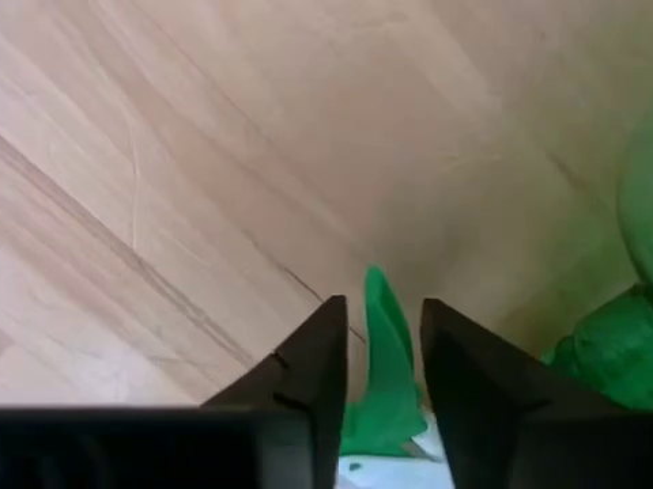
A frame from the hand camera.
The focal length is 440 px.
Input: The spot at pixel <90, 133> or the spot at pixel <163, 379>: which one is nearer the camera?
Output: The spot at pixel <90, 133>.
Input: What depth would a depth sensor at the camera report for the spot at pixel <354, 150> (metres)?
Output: 0.102 metres.
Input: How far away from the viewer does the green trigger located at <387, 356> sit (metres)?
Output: 0.112 metres.
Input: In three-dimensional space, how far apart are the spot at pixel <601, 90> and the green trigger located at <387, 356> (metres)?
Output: 0.080 metres.
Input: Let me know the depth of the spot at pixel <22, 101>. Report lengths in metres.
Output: 0.103 metres.
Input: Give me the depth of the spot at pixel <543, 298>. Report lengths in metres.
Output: 0.112 metres.
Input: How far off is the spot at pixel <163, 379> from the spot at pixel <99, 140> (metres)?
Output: 0.067 metres.
